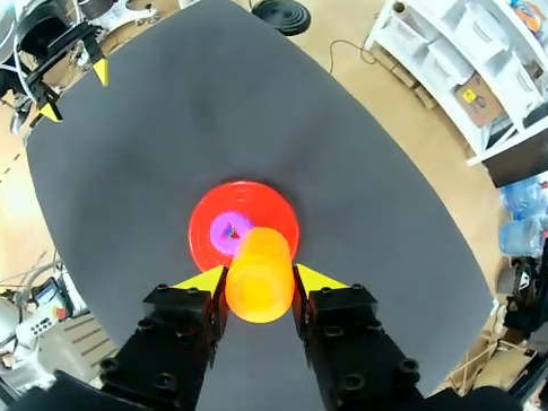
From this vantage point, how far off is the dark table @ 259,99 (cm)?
41.2cm
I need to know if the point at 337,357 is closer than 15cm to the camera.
yes
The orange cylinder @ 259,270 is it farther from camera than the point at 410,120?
no
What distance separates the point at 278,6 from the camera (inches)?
35.8in
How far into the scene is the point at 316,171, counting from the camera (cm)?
39.9cm
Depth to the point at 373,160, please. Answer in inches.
16.1in
